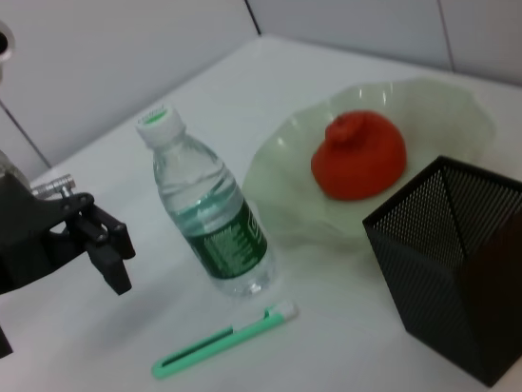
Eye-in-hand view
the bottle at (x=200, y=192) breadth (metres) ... 0.06
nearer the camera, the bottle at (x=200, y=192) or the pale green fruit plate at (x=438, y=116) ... bottle
